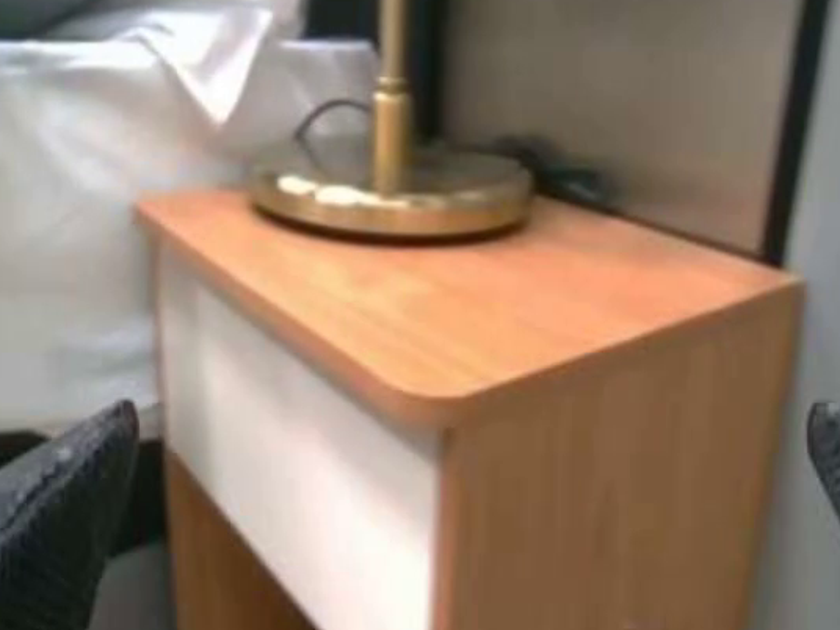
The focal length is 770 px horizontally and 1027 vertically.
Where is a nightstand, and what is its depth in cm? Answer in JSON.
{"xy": [530, 478], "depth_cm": 41.8}
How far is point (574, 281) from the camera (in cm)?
53.0
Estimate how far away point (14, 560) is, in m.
0.087
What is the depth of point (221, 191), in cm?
67.5
